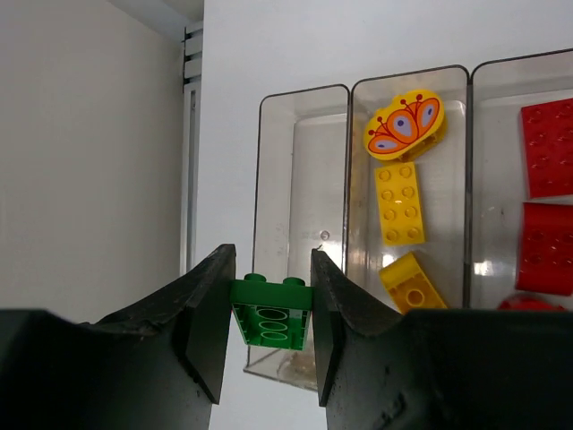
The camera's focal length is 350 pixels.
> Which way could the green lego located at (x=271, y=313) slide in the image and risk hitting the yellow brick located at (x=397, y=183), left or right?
right
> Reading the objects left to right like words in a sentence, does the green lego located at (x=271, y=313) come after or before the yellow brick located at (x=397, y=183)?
before
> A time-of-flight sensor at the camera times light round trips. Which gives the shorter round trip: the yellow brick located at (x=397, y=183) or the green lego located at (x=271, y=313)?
the green lego
